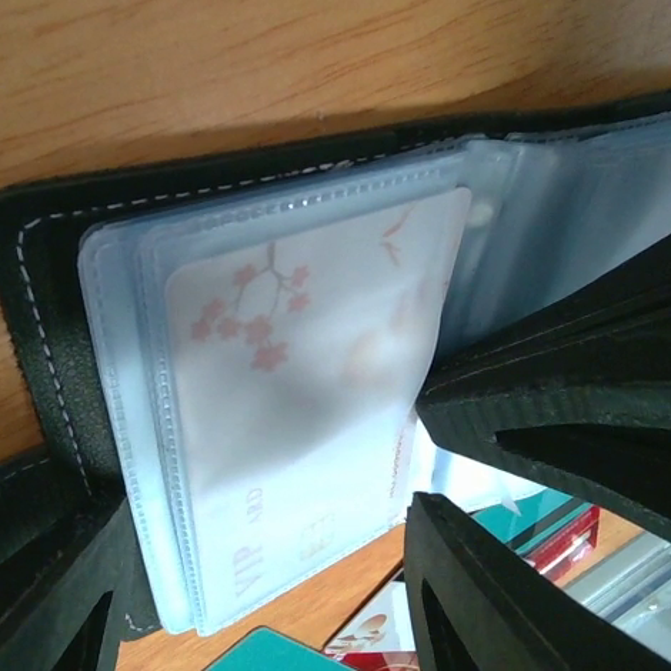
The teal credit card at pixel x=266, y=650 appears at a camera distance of 6.4 inches.
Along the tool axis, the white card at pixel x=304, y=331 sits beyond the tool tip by 0.2 inches.
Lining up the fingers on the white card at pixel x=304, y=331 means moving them 0.2 inches right and 1.3 inches up.
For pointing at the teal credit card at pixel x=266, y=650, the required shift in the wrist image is down.
